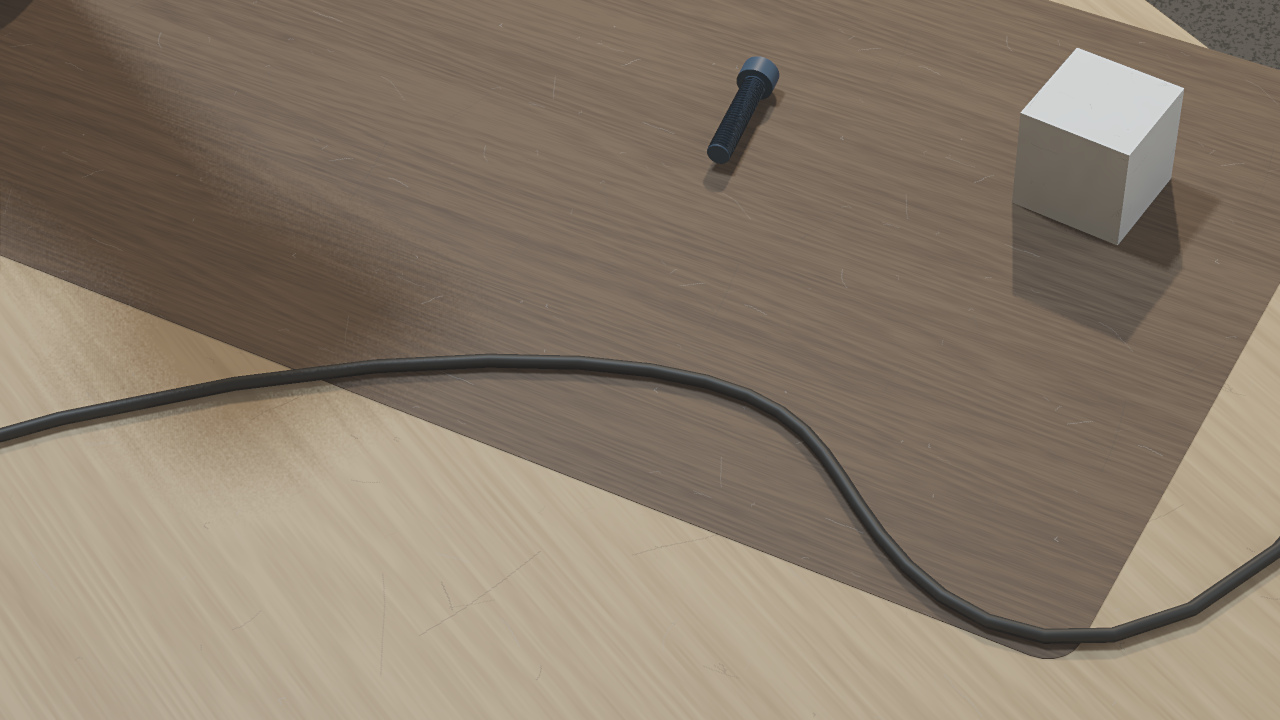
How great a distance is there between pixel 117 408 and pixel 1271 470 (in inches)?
16.36

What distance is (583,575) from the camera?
39.41 inches

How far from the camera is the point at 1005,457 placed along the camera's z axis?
103.5 cm

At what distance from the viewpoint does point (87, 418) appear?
105.5cm

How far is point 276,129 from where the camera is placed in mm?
1170

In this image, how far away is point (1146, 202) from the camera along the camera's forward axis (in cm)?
112.2

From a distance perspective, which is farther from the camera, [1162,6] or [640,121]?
[1162,6]

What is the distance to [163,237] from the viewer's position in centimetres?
112.6

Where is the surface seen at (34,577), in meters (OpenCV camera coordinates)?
(-0.210, 0.075, 1.005)

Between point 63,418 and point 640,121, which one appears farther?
point 640,121

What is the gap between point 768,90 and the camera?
1.171m

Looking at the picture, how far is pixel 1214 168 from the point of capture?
114.2 cm

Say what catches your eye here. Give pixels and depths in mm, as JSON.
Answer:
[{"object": "bolt", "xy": [743, 106], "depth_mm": 1155}]

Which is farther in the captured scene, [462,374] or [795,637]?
[462,374]

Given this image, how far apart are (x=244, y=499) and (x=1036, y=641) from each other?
28.3 cm

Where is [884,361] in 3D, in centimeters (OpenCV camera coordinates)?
(9.0, 0.1, 107.0)

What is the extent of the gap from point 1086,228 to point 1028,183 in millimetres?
28

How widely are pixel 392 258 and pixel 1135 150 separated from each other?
0.285 m
